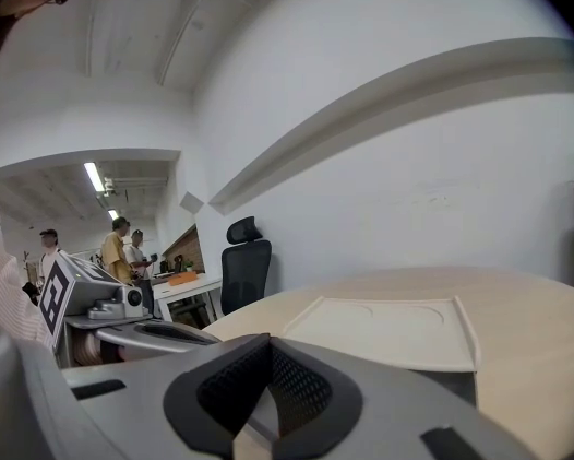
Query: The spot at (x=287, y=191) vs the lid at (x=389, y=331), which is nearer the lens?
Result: The lid at (x=389, y=331).
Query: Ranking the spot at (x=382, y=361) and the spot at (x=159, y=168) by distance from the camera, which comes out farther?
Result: The spot at (x=159, y=168).
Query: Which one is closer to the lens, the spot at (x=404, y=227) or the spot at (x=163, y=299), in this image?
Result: The spot at (x=404, y=227).
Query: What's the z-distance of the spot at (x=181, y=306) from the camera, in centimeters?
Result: 95.7 centimetres.
